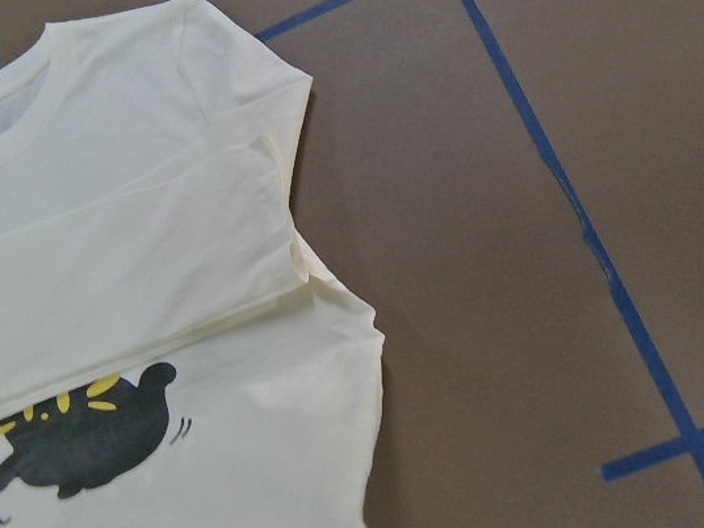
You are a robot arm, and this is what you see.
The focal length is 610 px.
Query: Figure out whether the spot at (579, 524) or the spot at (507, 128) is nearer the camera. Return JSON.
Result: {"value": "spot at (579, 524)"}
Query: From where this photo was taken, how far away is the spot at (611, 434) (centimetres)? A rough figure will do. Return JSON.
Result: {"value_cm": 39}
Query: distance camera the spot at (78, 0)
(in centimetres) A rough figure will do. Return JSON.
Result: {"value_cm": 55}
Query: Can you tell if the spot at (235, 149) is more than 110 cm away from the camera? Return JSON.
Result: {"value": false}
